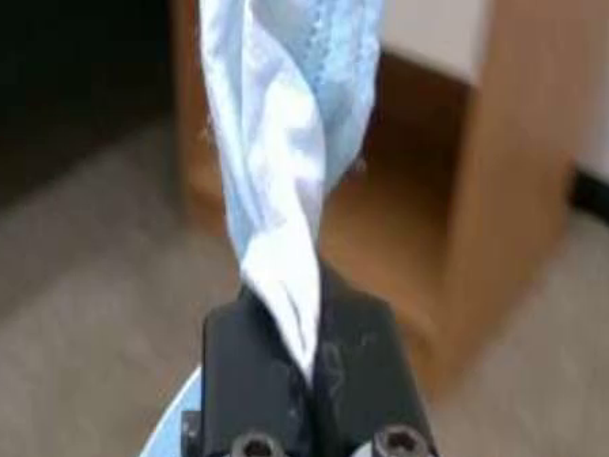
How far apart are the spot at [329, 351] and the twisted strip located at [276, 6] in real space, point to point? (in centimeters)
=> About 4.8 centimeters.
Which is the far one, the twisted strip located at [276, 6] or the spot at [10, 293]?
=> The spot at [10, 293].
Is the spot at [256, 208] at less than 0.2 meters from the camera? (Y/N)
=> Y.
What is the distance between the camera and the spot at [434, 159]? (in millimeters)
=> About 970 millimeters.
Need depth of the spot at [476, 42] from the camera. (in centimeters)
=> About 56.9 centimeters.
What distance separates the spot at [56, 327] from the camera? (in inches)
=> About 31.5 inches.
